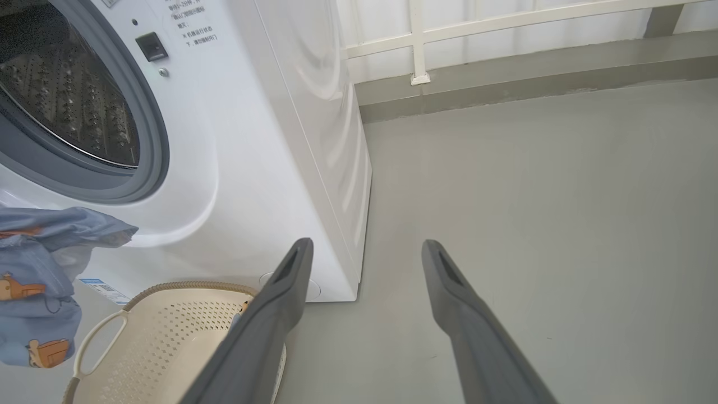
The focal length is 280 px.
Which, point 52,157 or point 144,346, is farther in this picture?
point 144,346

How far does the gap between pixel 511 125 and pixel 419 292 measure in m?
0.620

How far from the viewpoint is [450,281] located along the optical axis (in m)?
0.088

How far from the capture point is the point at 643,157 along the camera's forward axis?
2.021 feet

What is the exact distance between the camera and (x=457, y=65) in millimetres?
1121

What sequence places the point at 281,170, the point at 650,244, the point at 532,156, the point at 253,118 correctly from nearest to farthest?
1. the point at 253,118
2. the point at 281,170
3. the point at 650,244
4. the point at 532,156

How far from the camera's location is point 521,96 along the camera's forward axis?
0.933 m

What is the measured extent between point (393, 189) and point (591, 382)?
0.519 meters

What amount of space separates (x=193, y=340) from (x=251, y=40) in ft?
1.824

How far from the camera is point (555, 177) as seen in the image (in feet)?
2.091

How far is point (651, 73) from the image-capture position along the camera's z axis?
2.683ft

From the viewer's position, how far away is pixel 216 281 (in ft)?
1.623

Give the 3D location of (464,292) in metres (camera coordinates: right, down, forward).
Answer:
(0.032, 0.028, 0.084)

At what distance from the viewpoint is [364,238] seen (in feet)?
2.079

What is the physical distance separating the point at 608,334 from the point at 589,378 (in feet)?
0.248

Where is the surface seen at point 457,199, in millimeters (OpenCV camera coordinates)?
(233, 0, 661)

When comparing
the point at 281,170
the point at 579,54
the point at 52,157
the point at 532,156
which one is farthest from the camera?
the point at 579,54

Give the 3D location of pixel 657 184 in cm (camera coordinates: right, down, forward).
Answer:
(61.7, -3.1, 55.4)

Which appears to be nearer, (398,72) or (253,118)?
(253,118)

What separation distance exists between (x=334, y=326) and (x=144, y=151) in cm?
39.2

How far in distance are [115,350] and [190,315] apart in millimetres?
119

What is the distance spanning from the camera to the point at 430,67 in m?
1.137
